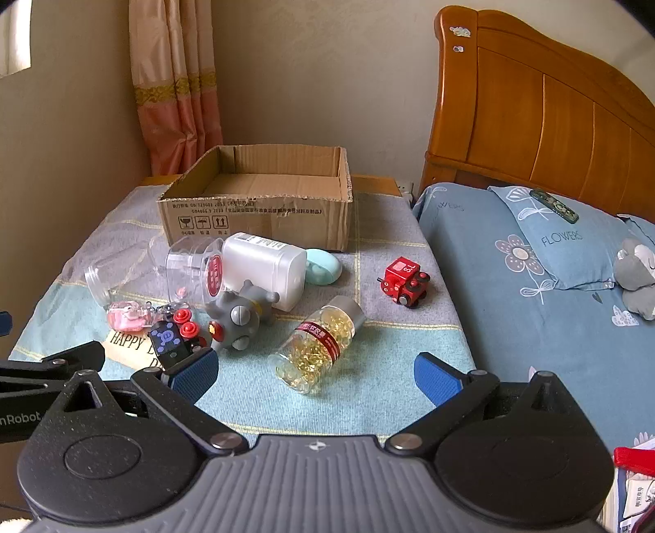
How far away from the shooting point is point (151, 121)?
2.280ft

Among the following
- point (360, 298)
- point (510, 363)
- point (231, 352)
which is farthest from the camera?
point (510, 363)

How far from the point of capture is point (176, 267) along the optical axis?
0.895ft

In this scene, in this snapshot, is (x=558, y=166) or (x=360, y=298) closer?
(x=360, y=298)

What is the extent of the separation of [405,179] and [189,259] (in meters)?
1.014

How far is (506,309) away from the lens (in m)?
0.491

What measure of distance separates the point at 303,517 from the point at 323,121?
1123 millimetres

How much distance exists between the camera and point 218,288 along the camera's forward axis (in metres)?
0.309

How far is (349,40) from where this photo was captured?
2.542 ft

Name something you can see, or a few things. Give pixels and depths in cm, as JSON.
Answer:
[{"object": "pill bottle", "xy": [317, 344], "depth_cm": 24.6}, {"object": "cardboard box", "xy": [261, 205], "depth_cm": 35.6}]

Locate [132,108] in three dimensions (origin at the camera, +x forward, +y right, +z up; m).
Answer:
(0.667, -0.543, 0.506)

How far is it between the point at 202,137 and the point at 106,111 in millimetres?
311

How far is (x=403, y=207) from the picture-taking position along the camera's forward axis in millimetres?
520

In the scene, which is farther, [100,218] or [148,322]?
[100,218]

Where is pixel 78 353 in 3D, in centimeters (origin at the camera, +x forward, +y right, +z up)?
(12.2, -12.7, -3.8)

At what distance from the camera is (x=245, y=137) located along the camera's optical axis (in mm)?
1040

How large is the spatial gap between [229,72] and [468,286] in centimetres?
102.2

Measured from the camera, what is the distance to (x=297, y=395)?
10.02 inches
